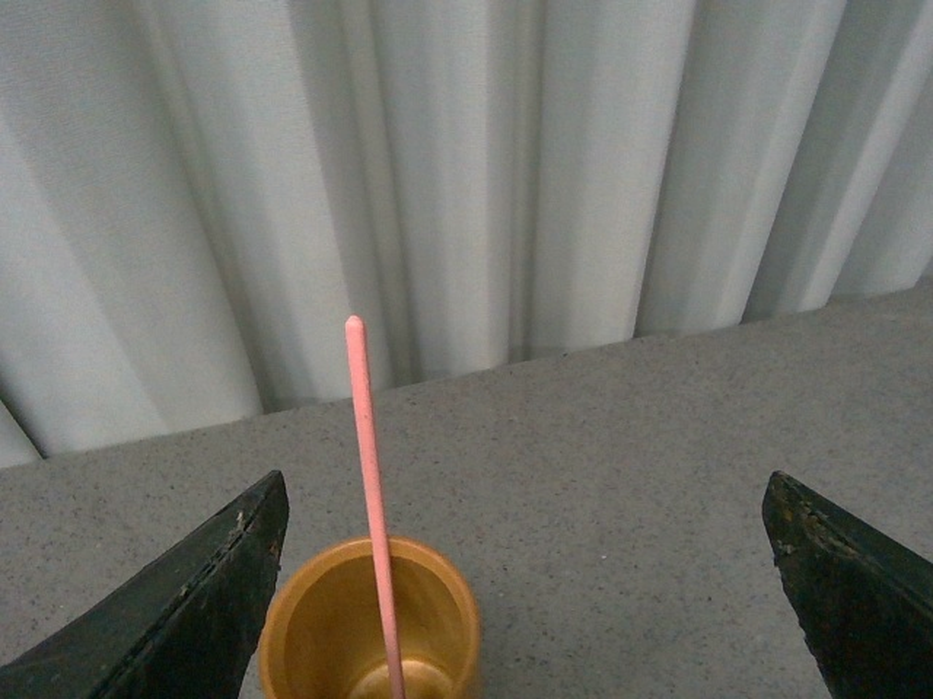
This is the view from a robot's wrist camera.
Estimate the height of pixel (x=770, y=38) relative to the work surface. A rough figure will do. Roughly 10 inches
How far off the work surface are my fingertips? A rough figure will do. Roughly 10 inches
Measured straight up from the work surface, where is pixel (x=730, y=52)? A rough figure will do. Roughly 9 inches
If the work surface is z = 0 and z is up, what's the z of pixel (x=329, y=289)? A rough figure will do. Roughly 4 inches
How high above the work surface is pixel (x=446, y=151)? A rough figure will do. Roughly 8 inches
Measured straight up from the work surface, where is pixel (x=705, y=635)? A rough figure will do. Roughly 0 inches
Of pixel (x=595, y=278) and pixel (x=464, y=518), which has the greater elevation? Pixel (x=595, y=278)
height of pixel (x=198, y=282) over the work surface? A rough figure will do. Roughly 5 inches
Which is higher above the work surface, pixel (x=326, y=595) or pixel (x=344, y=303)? Pixel (x=326, y=595)
